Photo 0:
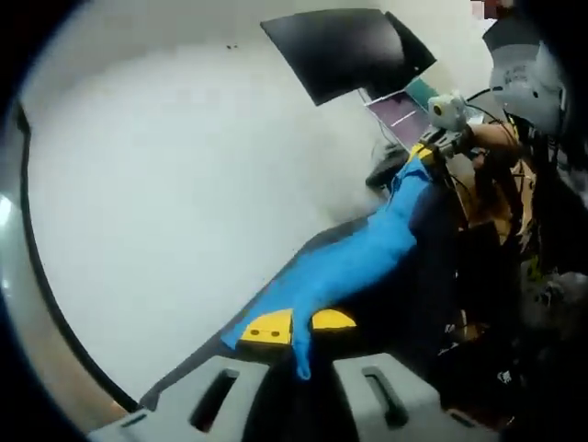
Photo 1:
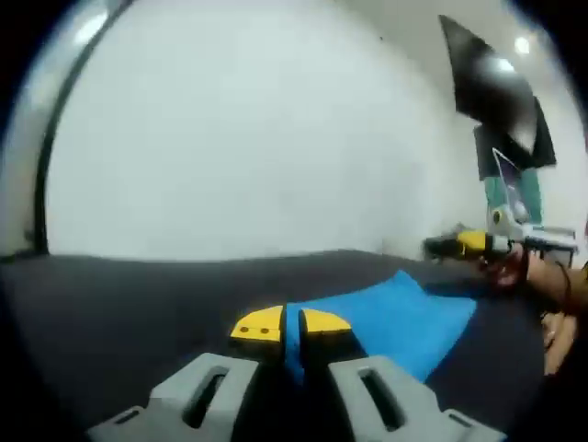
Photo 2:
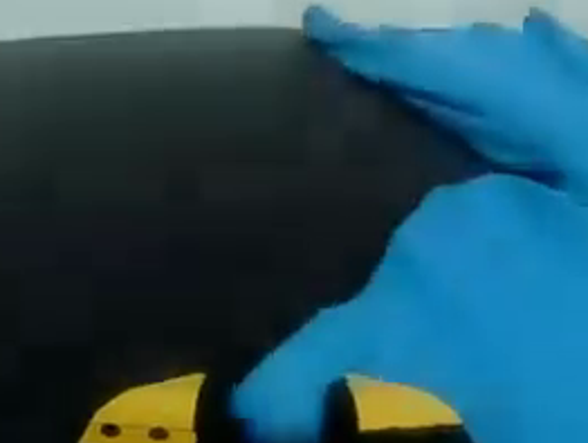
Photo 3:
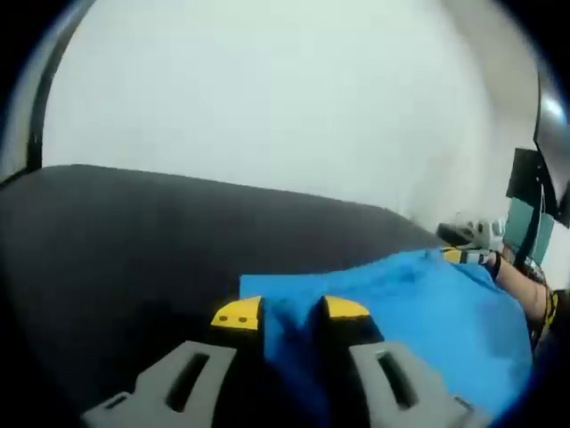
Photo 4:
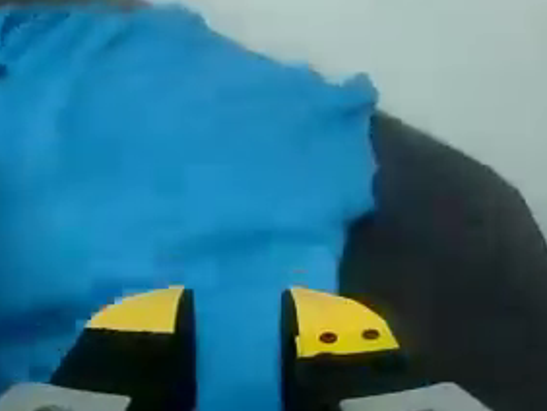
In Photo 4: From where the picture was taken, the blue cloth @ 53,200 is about 0.170 m away.
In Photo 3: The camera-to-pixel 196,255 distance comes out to 0.141 m.
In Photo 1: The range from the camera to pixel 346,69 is 0.730 m.
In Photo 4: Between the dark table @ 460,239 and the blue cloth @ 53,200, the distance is 0.305 m.
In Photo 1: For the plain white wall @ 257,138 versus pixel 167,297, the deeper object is the plain white wall @ 257,138.
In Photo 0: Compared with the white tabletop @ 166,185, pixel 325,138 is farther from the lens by 0.637 m.
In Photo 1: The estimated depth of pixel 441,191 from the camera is 1.212 m.
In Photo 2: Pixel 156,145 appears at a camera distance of 0.247 m.
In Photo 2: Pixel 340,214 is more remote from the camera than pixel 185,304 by 0.047 m.
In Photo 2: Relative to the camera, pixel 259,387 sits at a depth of 0.114 m.
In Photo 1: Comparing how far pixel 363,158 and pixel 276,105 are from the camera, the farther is pixel 363,158.
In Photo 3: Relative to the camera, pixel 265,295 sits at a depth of 0.116 m.
